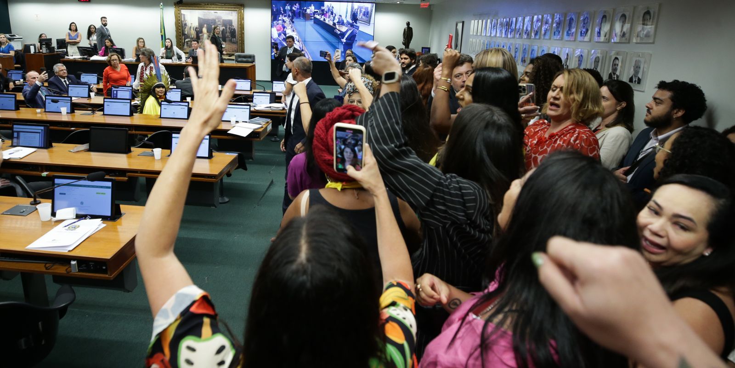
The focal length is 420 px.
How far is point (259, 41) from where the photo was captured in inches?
600

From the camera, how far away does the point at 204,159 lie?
14.8 ft

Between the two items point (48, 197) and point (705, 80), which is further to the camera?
point (48, 197)

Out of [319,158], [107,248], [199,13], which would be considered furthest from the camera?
[199,13]

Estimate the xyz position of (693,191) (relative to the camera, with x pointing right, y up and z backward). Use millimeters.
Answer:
(1003, -22, -1300)

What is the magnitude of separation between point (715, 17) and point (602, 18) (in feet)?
5.77

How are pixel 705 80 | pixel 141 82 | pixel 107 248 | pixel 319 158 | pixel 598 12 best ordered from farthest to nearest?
1. pixel 141 82
2. pixel 598 12
3. pixel 705 80
4. pixel 107 248
5. pixel 319 158

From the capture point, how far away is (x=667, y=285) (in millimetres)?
1223

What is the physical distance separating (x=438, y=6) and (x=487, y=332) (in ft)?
52.7

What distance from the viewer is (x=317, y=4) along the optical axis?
1468 centimetres

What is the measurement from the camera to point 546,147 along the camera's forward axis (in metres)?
2.43

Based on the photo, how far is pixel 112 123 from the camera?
5617 millimetres

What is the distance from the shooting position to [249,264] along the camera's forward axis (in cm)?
383

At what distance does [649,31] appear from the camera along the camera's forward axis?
393cm

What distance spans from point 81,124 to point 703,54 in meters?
7.01

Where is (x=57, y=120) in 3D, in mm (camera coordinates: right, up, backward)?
(-4205, 857, -5742)

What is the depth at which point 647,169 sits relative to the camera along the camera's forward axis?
263 cm

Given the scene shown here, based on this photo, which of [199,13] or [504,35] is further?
[199,13]

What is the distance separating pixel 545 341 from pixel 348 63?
24.2ft

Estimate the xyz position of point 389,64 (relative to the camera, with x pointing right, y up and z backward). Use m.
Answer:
(0.07, 0.37, -1.29)

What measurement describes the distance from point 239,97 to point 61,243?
17.8ft

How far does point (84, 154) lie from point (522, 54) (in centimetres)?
680
